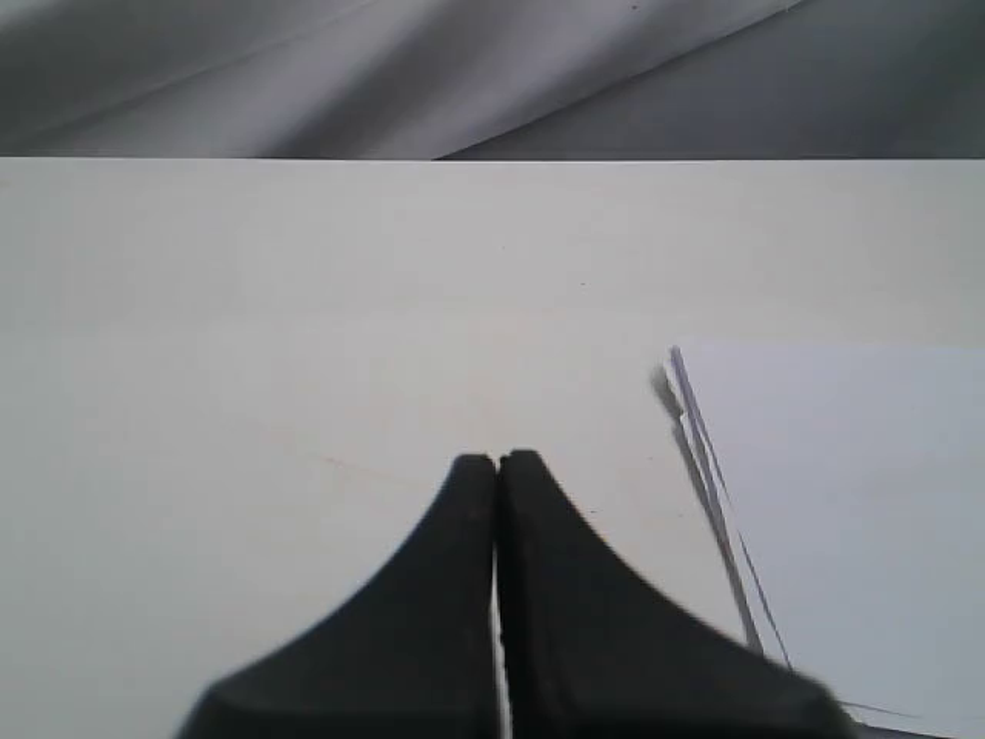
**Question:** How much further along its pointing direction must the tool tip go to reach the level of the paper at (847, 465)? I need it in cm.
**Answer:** 22.2 cm from the fingertips.

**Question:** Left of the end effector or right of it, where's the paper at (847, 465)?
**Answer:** Right, as far as I can tell.

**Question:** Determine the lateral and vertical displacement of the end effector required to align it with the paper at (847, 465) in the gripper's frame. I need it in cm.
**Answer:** Go 17.0 cm right and 11.6 cm down.

